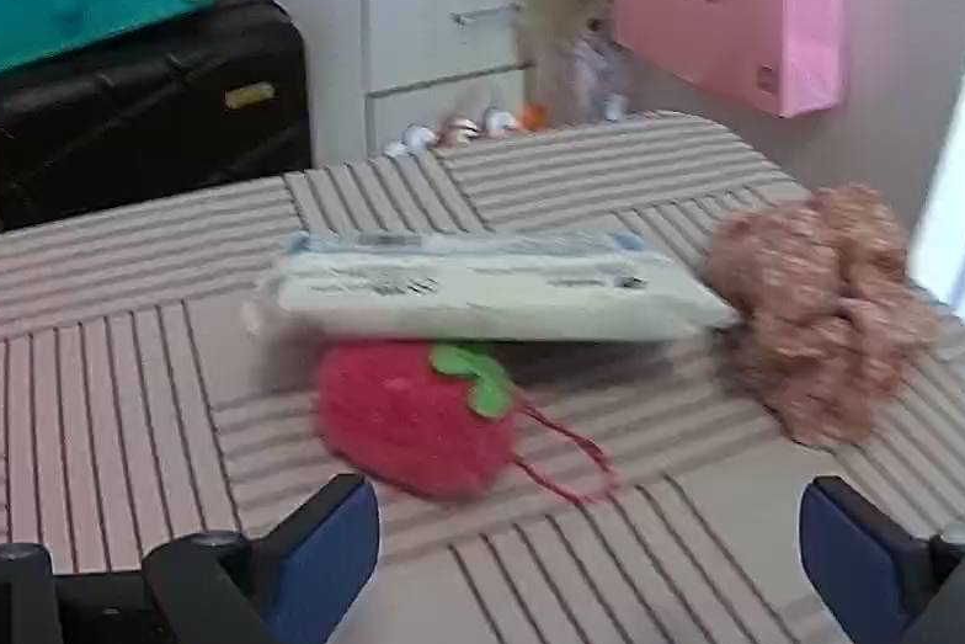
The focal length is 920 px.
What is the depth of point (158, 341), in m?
0.290
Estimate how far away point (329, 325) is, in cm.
24.3
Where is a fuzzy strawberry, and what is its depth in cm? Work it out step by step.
Position in the image: (414, 420)
Edge pixels: (464, 499), (466, 346)
Span in the image = √((466 − 464)² + (499 − 346)²) = 153 px
Actual span ≈ 4.1 cm
Distance from the camera = focal length × actual span / span in the image = 920 × 4.1 / 153 = 24.7 cm
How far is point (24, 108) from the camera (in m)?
0.699
